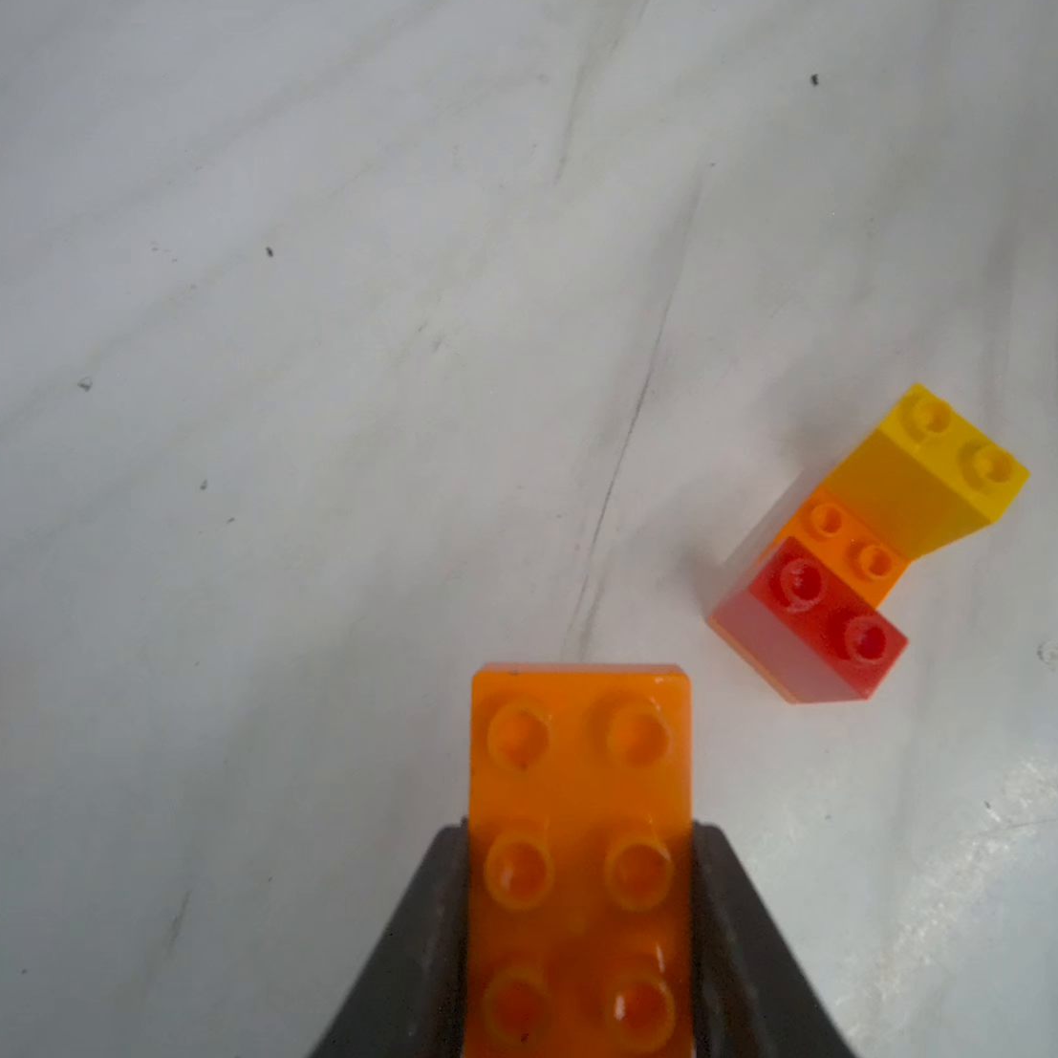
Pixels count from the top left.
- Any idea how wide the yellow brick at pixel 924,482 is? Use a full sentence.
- A gripper closing on the yellow brick at pixel 924,482 needs an opening of about 3.1cm.
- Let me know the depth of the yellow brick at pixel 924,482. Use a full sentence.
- Looking through the camera, the yellow brick at pixel 924,482 is about 14.5cm away.
